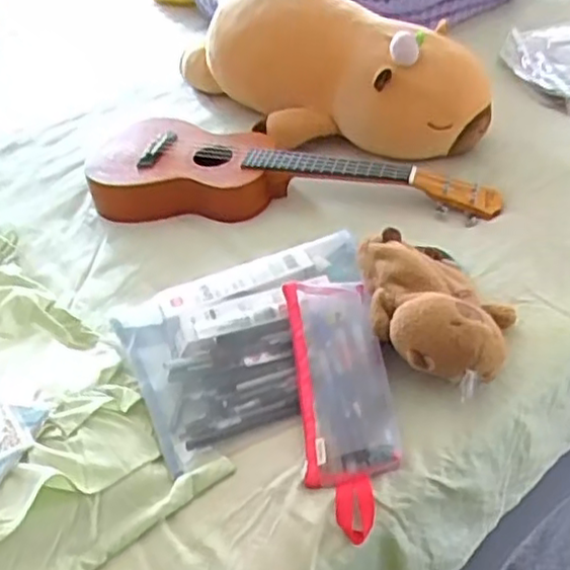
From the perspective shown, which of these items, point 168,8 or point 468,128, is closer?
point 468,128

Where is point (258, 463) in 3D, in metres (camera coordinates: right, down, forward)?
(-0.026, 0.179, 0.698)

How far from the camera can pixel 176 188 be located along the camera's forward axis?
1.055 meters

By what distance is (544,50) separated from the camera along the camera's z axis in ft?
4.198

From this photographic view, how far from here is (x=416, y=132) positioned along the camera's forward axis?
1085 millimetres

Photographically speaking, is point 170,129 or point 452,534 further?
point 170,129

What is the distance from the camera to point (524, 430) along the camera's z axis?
769mm

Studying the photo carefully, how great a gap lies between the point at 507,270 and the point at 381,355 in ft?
0.749

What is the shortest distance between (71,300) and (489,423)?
565mm

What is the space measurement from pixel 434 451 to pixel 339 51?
2.168ft

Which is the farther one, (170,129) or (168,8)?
(168,8)

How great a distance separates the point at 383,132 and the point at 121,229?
16.98 inches

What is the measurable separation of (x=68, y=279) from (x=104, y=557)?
18.34 inches

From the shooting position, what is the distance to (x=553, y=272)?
85.1 centimetres

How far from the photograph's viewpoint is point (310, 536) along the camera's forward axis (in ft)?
2.087

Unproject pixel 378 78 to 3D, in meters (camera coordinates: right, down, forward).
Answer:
(0.135, -0.296, 1.009)

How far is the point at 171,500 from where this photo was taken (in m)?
0.656

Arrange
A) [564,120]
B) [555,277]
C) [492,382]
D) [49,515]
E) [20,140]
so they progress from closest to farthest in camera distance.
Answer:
[49,515] → [492,382] → [555,277] → [564,120] → [20,140]

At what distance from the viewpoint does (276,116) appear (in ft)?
3.809

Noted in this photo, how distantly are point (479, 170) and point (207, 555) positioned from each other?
26.50 inches

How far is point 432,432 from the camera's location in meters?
0.708

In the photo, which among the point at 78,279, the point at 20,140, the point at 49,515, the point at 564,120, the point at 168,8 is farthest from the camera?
the point at 168,8

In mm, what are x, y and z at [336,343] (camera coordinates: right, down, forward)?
(56, 64, 752)
